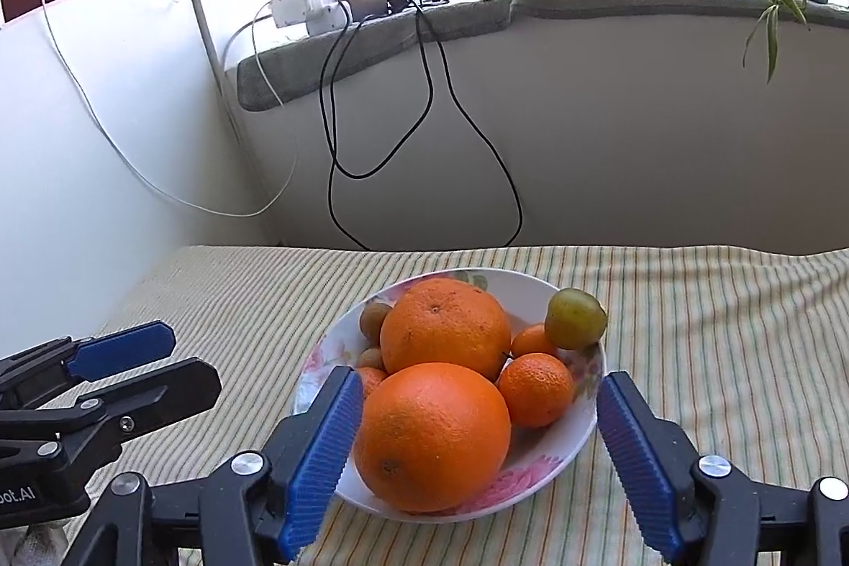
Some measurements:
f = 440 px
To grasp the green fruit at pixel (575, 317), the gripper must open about 3 cm.
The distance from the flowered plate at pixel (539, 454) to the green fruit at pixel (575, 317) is 7 cm.
